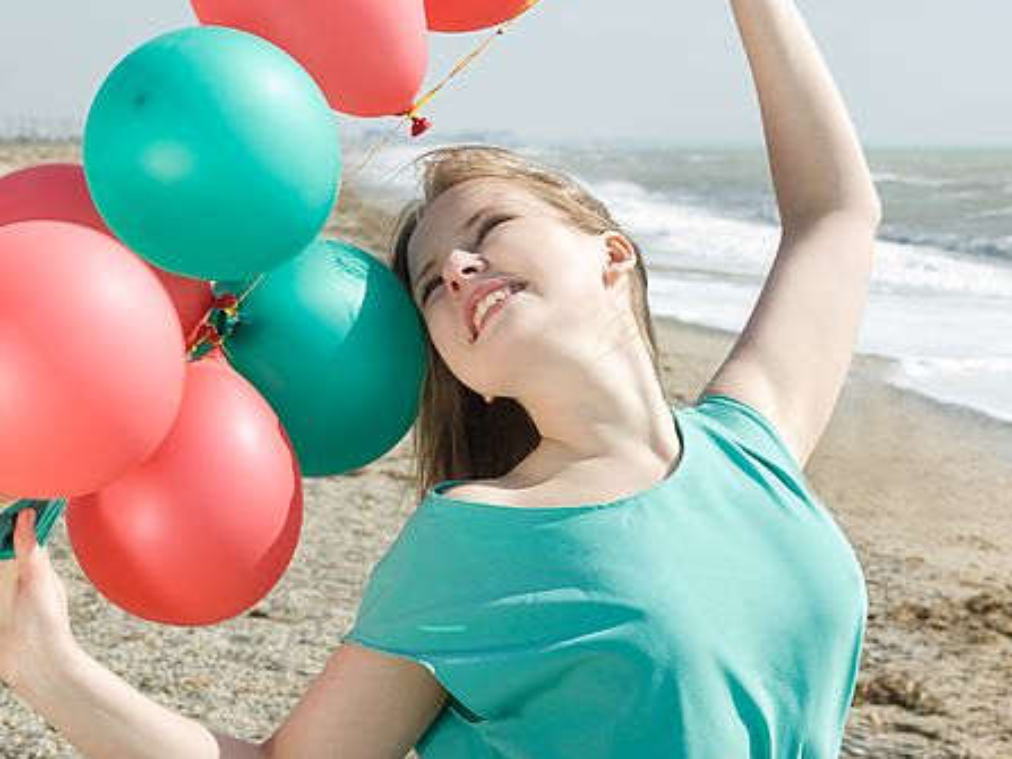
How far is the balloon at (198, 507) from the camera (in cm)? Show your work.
Edge pixels: (275, 414), (111, 604)
Physical size ≈ 26.4 cm
Apparent size = sqrt((275 - 111)^2 + (604 - 414)^2) = 251 px
Focal length ≈ 1820 px
Depth = focal length * physical size / apparent size = 1820 * 26.4 / 251 = 191.4 cm
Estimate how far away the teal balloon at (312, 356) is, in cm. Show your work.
Edge pixels: (286, 261), (384, 456)
Physical size ≈ 24.5 cm
Apparent size = sqrt((384 - 286)^2 + (456 - 261)^2) = 218 px
Depth = focal length * physical size / apparent size = 1820 * 24.5 / 218 = 204.5 cm
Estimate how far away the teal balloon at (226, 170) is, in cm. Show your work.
Edge pixels: (81, 154), (341, 154)
Physical size ≈ 26.1 cm
Apparent size = 341 - 81 = 260 px
Depth = focal length * physical size / apparent size = 1820 * 26.1 / 260 = 182.7 cm
